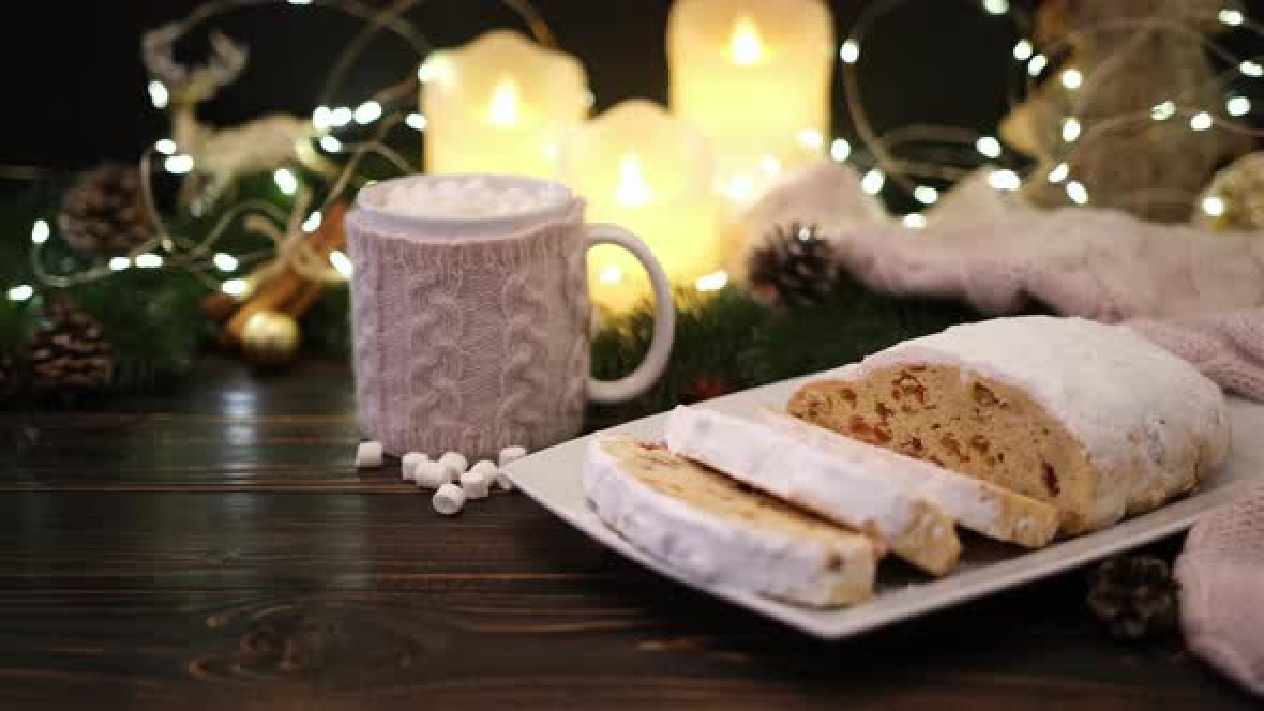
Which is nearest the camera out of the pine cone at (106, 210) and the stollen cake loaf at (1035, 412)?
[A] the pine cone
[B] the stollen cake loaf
[B] the stollen cake loaf

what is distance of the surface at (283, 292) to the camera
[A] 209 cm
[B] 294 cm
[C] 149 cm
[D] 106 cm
[D] 106 cm

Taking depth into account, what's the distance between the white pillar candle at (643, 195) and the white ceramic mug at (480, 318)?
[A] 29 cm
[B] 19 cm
[B] 19 cm

